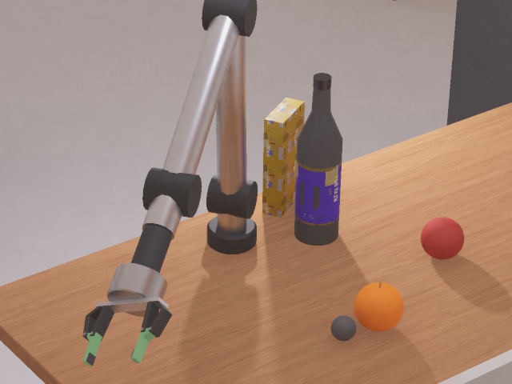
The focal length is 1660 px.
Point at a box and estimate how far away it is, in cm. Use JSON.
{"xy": [281, 156], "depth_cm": 284.9}
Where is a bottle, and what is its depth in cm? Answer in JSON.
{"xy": [318, 170], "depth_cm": 275.9}
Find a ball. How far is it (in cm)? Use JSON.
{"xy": [343, 328], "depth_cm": 256.6}
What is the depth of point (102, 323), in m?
2.380
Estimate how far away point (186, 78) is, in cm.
503.1
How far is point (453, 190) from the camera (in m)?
3.004
